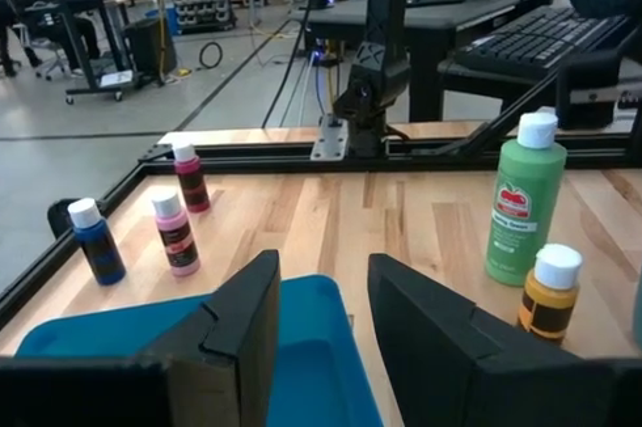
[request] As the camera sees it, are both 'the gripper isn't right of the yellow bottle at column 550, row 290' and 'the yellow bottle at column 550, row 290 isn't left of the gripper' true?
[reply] Yes.
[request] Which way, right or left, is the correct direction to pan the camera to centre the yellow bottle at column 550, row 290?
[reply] Right.
